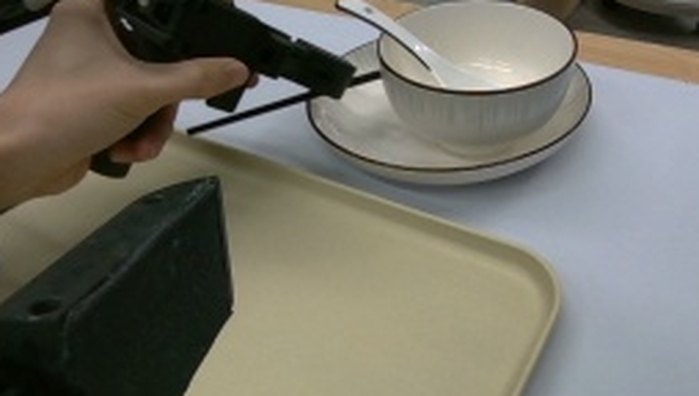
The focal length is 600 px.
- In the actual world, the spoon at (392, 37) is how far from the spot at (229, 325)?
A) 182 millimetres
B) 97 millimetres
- A
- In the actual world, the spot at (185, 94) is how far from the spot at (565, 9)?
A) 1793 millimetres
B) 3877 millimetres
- A
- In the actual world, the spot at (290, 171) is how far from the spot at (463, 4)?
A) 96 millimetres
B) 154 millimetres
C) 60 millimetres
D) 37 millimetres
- B
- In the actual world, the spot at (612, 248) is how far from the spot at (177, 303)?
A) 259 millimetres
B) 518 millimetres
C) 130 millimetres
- A
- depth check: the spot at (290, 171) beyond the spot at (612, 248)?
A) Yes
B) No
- A
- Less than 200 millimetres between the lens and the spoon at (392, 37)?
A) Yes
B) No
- B
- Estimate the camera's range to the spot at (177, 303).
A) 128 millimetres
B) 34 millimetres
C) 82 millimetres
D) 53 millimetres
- C
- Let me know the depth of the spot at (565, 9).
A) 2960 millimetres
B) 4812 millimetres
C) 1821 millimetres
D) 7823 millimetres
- C
